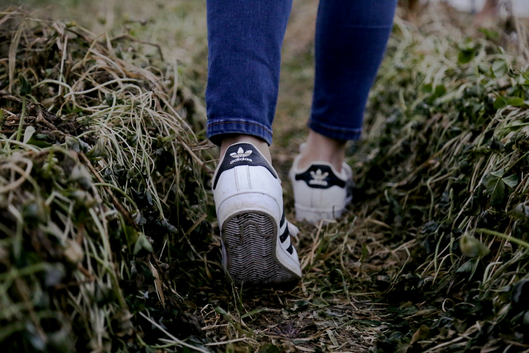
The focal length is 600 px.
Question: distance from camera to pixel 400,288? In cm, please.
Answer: Around 74.9 cm.

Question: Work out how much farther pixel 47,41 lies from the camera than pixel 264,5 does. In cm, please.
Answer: My estimate is 23.7 cm.

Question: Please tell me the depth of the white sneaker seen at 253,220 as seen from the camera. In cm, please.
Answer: I'd say 66.8 cm.

